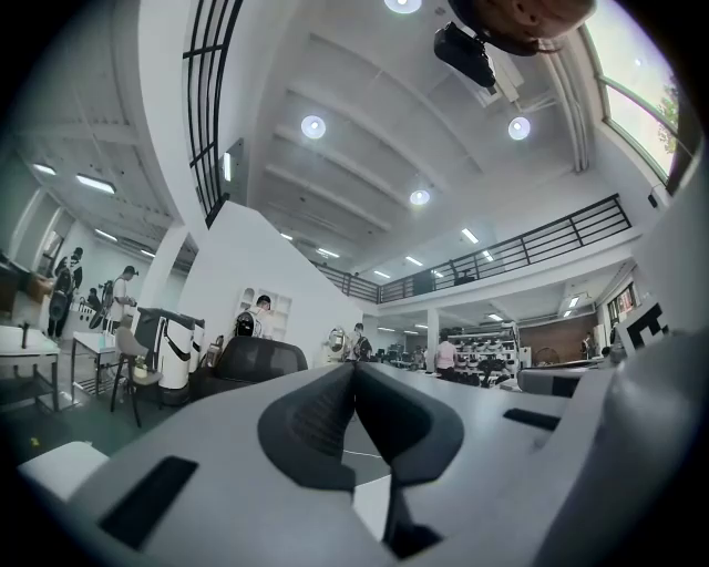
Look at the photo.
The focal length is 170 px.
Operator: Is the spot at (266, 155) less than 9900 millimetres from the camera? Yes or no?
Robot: Yes.
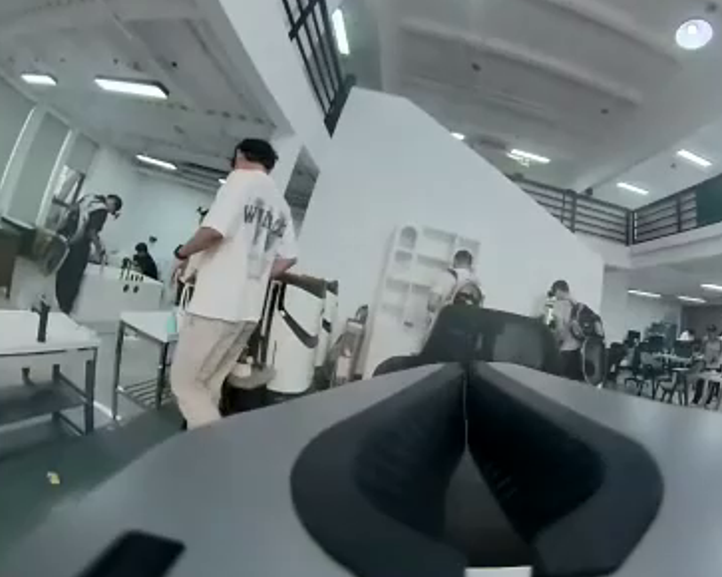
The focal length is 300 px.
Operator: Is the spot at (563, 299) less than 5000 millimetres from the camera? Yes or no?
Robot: Yes.
